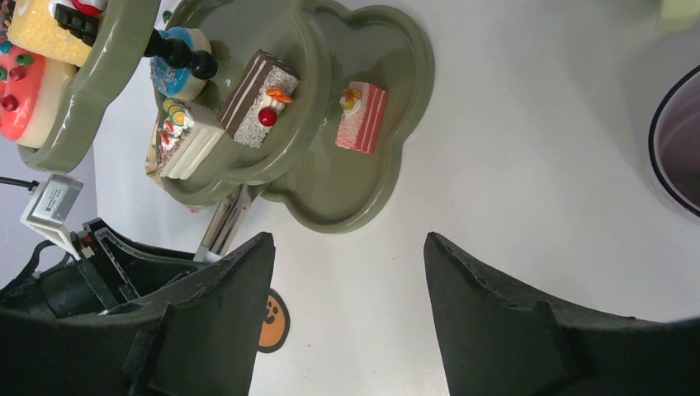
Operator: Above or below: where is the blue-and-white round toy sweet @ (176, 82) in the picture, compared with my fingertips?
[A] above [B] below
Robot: A
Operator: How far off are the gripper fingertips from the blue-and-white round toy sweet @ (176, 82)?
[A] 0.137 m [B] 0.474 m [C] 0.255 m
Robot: C
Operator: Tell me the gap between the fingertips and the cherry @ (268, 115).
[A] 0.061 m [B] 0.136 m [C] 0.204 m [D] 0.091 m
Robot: B
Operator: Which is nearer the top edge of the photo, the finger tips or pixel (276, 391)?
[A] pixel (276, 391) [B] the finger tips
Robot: B
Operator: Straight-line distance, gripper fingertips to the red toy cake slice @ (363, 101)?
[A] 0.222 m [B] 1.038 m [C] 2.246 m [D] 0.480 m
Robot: A
